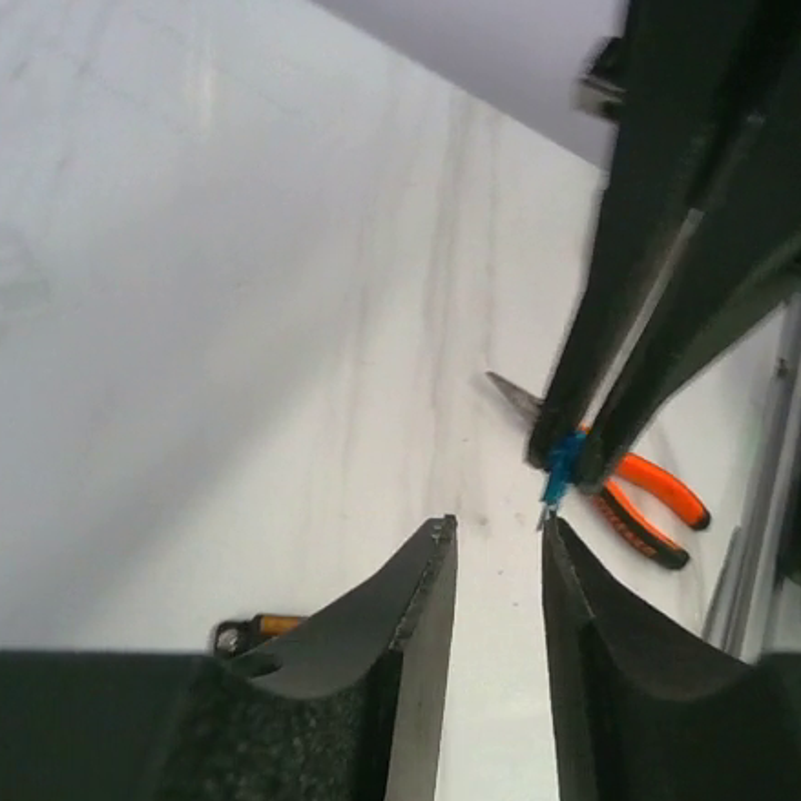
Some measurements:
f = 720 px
Question: If the gripper were to line up with the blue fuse, would it shift left or right?
Answer: right

